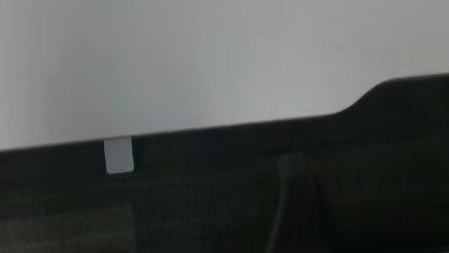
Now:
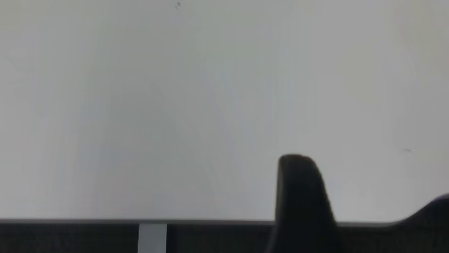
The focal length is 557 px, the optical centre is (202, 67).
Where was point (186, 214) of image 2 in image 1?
[136, 131]
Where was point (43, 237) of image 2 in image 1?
hidden
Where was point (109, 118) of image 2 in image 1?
[44, 43]
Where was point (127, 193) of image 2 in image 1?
[75, 117]
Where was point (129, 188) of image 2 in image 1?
[76, 113]
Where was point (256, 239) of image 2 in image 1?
hidden
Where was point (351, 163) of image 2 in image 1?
[291, 62]
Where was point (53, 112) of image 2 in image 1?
out of view
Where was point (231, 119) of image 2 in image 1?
[170, 31]
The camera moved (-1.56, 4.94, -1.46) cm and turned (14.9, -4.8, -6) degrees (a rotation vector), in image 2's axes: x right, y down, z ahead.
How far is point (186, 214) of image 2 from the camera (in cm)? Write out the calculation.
In image 1: (136, 131)
Lens distortion: small
Without the rotation = (136, 131) rotated by (-14.9, 4.8, 6) degrees = (166, 279)
Parallax in y = 279 - 214 = 65 px
Pixels from centre = 279 - 67 = 212 px
Depth = (focal length × move down - pixels from centre × move ahead) / parallax = (557 × 4.94 - 212 × (-1.46)) / 65 = (2751.58 - (-309.52)) / 65 = 3061.1 / 65 = 47.1 cm
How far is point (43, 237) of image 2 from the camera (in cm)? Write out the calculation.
In image 1: hidden, so can't triangulate
Depth by eye ≈ 134.2 cm
